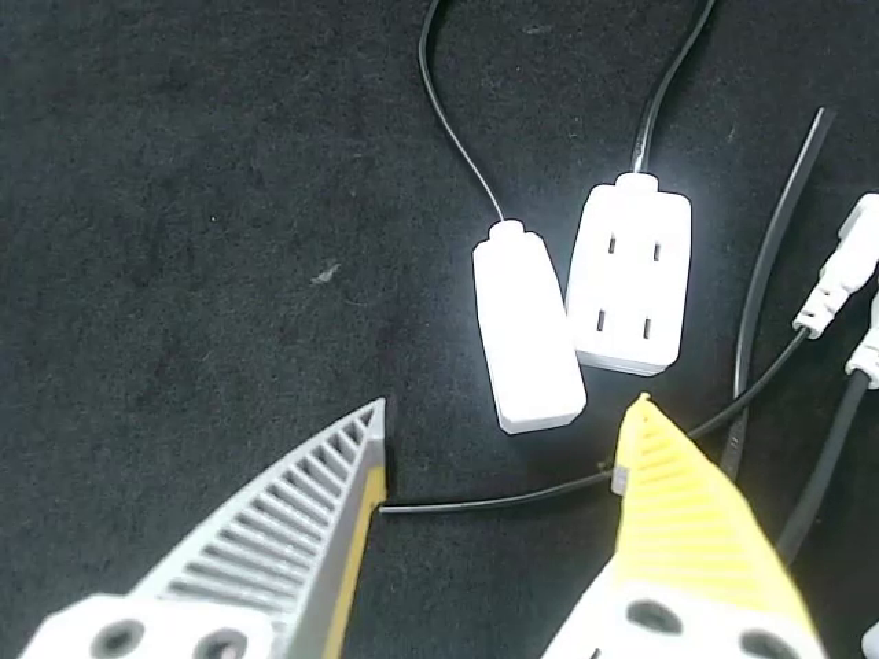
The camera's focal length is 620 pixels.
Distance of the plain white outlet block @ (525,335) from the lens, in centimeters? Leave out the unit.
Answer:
15.0
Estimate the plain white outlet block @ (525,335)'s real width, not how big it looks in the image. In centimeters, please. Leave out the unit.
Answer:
2.1
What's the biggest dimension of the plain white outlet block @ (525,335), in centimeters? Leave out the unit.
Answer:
5.4
